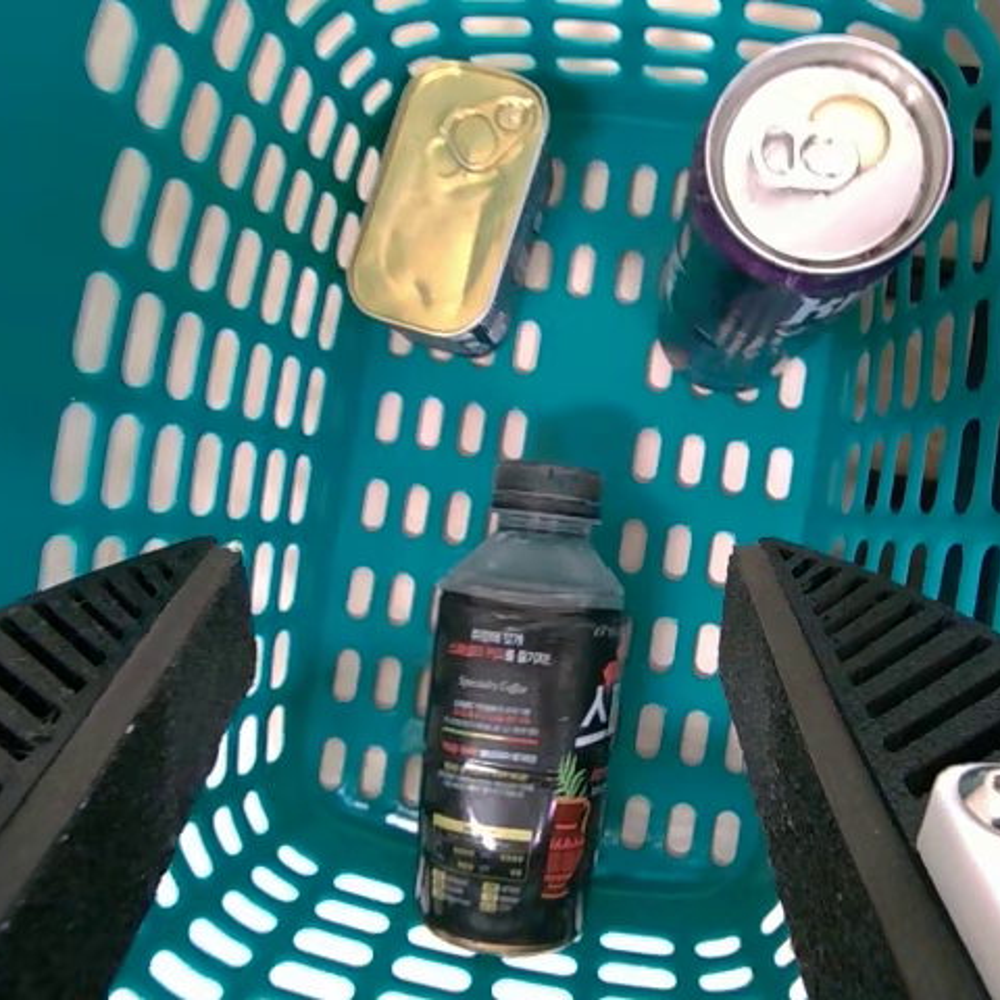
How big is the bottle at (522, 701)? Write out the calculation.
True span: about 16.0 cm
Opposite edges: (490, 950), (554, 465)
Span in pixels = sqrt((554 - 490)^2 + (950 - 465)^2) = 489 px
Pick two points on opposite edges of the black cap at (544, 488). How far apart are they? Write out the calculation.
True span: about 3.7 cm
Opposite edges: (494, 483), (599, 494)
Span in pixels = sqrt((599 - 494)^2 + (494 - 483)^2) = 106 px
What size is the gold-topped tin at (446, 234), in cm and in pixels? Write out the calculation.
True span: about 10.3 cm
Opposite edges: (415, 338), (496, 71)
Span in pixels = sqrt((496 - 415)^2 + (338 - 71)^2) = 279 px
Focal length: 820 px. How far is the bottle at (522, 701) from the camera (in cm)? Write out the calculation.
Depth = focal length * true span / span in pixels = 820 * 16.0 / 489 = 26.8 cm
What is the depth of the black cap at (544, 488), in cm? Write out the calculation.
Depth = focal length * true span / span in pixels = 820 * 3.7 / 106 = 28.6 cm
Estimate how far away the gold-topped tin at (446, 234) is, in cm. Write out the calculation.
Depth = focal length * true span / span in pixels = 820 * 10.3 / 279 = 30.3 cm
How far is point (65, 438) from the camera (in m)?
0.201
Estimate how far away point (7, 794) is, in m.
0.071
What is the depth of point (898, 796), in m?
0.073
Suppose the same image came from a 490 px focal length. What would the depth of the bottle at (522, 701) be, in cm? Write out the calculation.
Depth = focal length * true span / span in pixels = 490 * 16.0 / 489 = 16.0 cm
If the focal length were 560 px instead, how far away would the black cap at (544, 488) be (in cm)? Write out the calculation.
Depth = focal length * true span / span in pixels = 560 * 3.7 / 106 = 19.5 cm
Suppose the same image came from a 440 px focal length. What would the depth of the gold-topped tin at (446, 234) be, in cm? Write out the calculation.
Depth = focal length * true span / span in pixels = 440 * 10.3 / 279 = 16.2 cm
